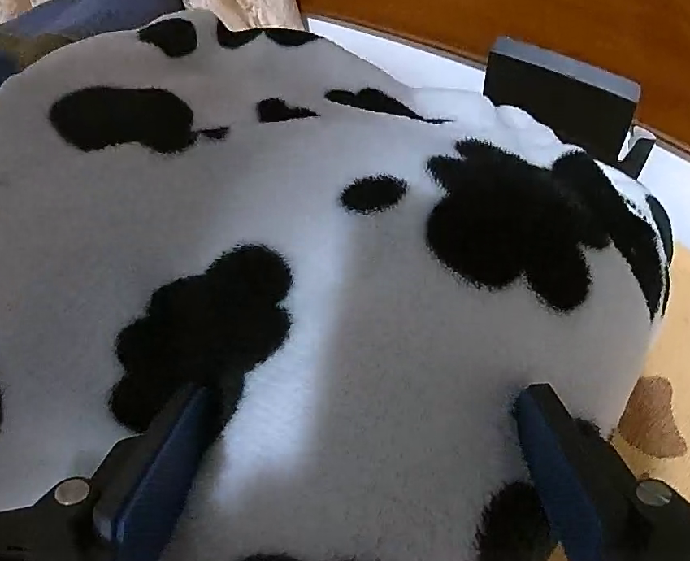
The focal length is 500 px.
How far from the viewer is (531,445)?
0.328 ft

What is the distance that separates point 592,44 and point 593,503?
31.1 cm

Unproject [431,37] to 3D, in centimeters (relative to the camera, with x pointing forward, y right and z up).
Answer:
(35.5, 6.8, 19.1)

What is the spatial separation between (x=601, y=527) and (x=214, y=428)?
7.9 cm

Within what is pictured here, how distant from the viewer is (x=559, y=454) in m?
0.086

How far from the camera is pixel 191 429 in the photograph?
9.6cm

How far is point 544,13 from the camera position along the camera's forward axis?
0.286 metres

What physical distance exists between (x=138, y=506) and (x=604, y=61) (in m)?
0.347

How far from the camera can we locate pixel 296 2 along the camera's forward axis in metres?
0.401

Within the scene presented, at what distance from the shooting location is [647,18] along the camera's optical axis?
241 millimetres

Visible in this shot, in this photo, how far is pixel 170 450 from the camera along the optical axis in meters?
0.087

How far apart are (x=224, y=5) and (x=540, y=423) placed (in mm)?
444

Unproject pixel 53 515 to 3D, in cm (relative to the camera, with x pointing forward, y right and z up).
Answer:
(6.7, -5.0, -4.0)

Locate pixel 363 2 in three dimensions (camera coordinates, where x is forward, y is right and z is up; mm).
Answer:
(373, 14, 234)

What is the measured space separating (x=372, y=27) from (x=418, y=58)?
2.35 inches

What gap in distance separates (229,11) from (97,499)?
1.454 feet

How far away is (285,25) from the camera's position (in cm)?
40.1

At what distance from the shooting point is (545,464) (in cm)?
9.2
